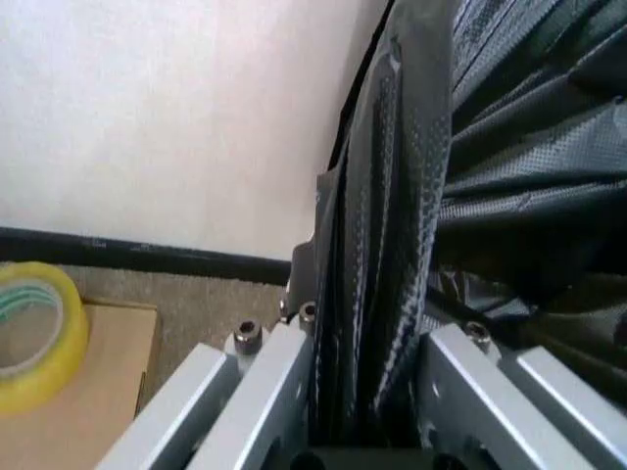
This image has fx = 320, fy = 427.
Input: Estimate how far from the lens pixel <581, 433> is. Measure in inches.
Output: ~2.4 inches
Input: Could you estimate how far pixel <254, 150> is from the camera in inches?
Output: ~15.5 inches
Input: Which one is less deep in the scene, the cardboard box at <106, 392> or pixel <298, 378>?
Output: pixel <298, 378>
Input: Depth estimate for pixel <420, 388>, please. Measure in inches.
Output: ~3.4 inches
